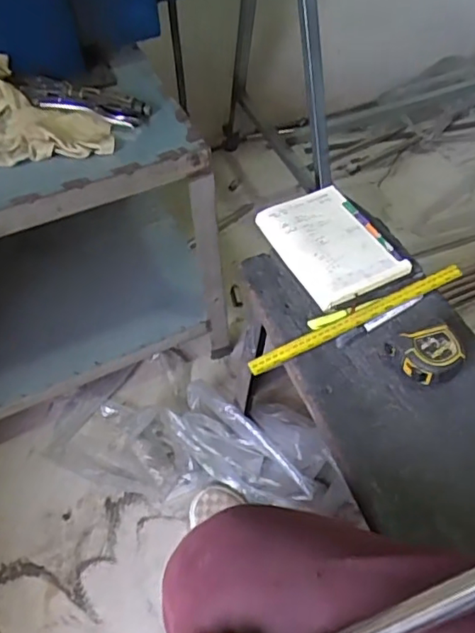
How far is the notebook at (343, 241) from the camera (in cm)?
86.4
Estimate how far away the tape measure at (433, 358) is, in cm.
72.3
